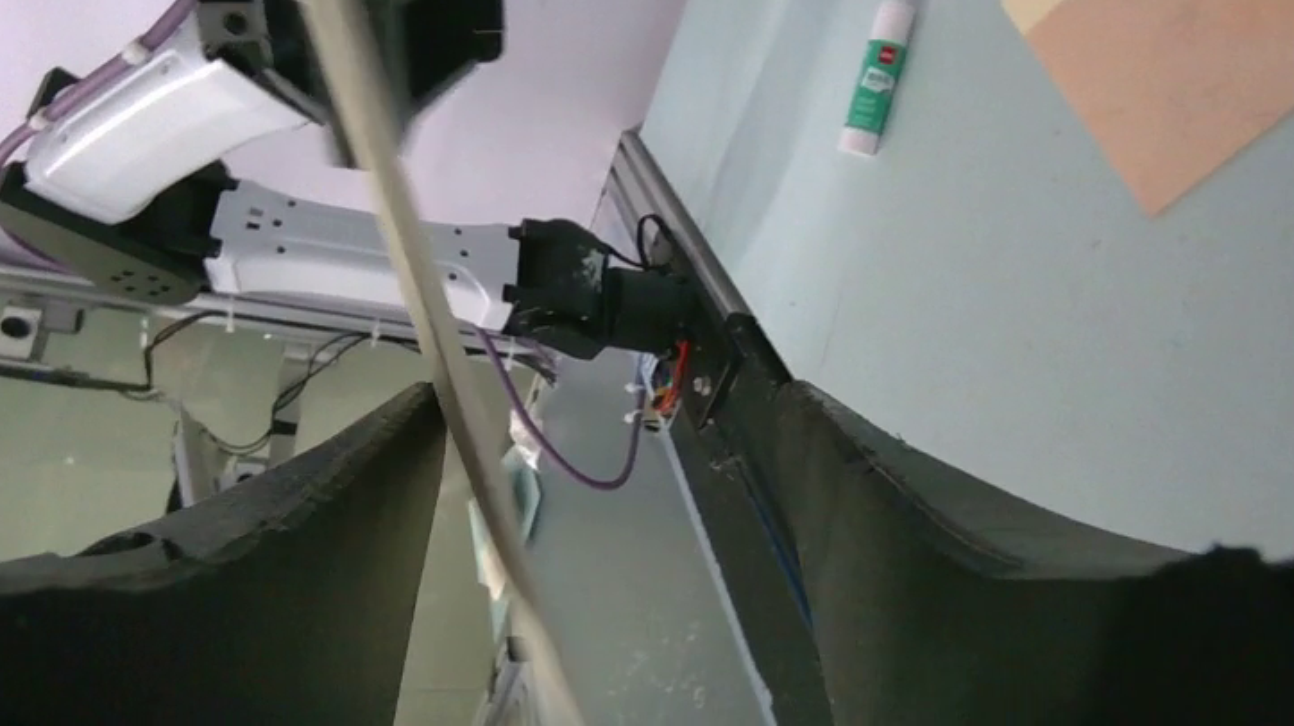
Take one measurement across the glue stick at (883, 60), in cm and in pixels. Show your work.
Real size ≈ 8.2 cm
Opposite edges: (856, 153), (901, 2)
Size in pixels = √((901 − 856)² + (153 − 2)²) = 158 px
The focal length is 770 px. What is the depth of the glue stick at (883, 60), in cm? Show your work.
Depth = focal length × real size / size in pixels = 770 × 8.2 / 158 = 40.0 cm
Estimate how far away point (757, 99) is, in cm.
56.7
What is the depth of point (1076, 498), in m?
0.276
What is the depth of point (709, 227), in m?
0.611
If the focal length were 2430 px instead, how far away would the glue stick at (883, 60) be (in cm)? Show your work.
Depth = focal length × real size / size in pixels = 2430 × 8.2 / 158 = 126.1 cm
